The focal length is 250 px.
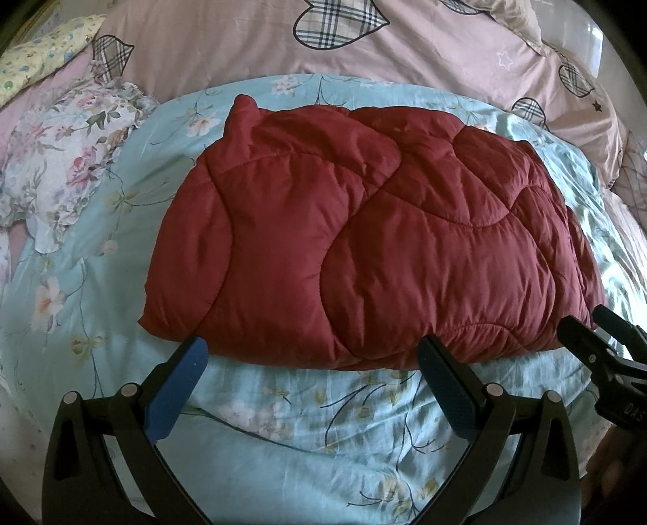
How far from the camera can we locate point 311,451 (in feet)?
0.54

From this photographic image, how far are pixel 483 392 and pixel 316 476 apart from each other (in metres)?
0.16

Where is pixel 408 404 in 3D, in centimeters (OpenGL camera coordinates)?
(8.6, -12.4, -18.4)

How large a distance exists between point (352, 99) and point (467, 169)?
1.039ft

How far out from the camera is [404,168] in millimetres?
190

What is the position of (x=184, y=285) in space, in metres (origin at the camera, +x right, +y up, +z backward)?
(-0.087, -0.014, -0.156)

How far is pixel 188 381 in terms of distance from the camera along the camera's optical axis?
84 mm

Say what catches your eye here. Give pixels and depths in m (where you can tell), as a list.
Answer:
- dark red quilted padded jacket (364, 242): 0.161 m
- crumpled floral cloth (69, 150)
- light blue floral bedsheet (324, 412): 0.183 m
- yellow pillow (41, 53)

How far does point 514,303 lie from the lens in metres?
0.13

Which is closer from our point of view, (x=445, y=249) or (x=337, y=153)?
(x=445, y=249)

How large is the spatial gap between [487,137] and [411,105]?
247 millimetres

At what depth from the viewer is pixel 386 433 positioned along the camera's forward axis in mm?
173

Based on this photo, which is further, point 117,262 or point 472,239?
point 117,262

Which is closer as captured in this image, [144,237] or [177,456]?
[177,456]

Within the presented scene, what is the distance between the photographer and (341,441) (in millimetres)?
171

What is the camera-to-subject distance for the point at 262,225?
0.545 ft

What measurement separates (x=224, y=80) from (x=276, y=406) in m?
0.61

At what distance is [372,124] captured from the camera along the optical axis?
0.24 metres
